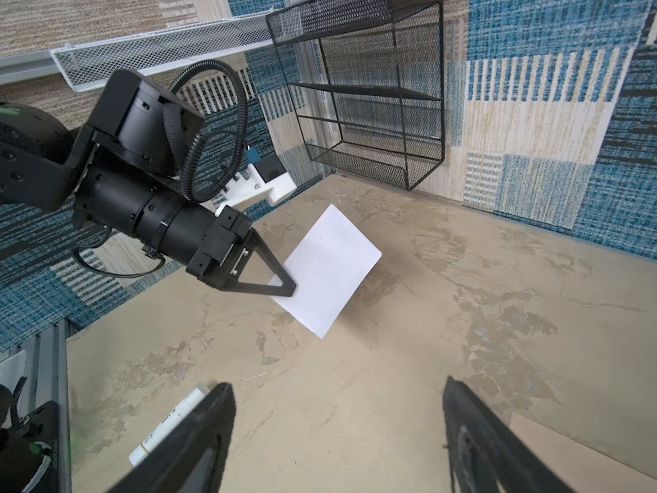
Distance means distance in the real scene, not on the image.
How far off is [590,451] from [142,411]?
0.522m

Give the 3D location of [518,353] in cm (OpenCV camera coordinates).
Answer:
(23.3, 12.2, 33.0)

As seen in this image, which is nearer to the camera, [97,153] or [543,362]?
[97,153]

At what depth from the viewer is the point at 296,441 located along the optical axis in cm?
32.0

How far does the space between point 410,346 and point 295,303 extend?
171 mm

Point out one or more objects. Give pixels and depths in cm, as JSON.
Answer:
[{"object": "tilted letter", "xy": [331, 270], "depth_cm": 32.0}, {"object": "envelope", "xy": [569, 452], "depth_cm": 25.3}]

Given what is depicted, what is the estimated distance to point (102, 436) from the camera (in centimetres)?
38.4

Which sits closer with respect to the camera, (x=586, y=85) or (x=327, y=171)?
(x=586, y=85)

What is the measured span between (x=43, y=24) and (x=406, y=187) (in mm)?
645

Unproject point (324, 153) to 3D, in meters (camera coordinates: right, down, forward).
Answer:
(-0.009, -0.226, 0.721)

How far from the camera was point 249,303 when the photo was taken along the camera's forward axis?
50.6 cm

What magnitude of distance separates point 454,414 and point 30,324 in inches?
31.30

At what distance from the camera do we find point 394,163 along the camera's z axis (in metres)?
0.669

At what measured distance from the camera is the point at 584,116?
0.388m

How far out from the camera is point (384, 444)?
296 mm

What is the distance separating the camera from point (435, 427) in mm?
296

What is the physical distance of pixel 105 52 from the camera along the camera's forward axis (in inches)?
18.99

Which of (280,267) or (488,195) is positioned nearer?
(280,267)
